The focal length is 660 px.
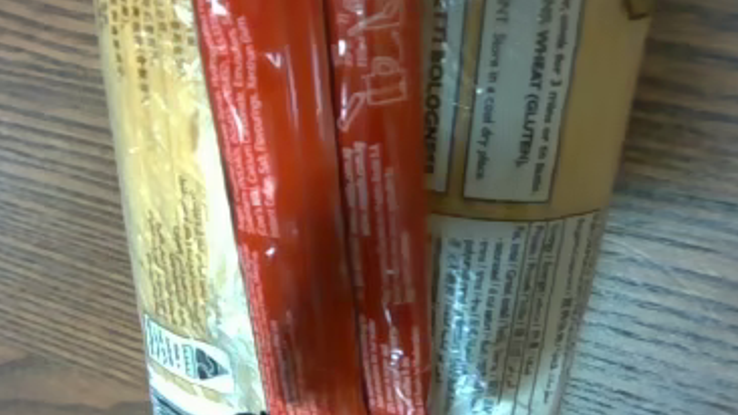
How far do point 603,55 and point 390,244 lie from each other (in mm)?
34

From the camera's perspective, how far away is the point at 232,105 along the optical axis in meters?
0.078

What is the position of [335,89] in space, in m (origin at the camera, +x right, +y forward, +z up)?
(-0.004, 0.072, 0.013)

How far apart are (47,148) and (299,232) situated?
10.0 centimetres

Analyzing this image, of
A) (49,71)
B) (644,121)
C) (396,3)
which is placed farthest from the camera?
(49,71)

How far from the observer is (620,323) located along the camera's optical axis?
0.397ft

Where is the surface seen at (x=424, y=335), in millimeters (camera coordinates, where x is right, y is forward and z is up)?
(7, 86, -17)

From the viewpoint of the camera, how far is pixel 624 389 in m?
0.126

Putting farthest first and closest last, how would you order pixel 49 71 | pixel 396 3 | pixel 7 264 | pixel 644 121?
pixel 7 264 → pixel 49 71 → pixel 644 121 → pixel 396 3

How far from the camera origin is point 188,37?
0.274 ft

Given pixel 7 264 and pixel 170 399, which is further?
pixel 7 264

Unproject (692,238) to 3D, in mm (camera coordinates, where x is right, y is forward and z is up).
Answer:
(54, 110, -5)

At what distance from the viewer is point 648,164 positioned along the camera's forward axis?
107 millimetres

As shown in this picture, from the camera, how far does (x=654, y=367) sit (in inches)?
4.81

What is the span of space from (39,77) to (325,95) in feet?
0.334

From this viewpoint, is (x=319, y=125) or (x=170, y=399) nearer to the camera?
(x=319, y=125)

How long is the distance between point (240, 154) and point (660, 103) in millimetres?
66

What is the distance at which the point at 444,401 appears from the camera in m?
0.093

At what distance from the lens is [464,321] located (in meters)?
0.089

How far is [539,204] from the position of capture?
3.29 inches

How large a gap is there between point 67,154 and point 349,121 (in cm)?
10.4

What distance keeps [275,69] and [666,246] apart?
0.249ft

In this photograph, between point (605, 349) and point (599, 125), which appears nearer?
point (599, 125)
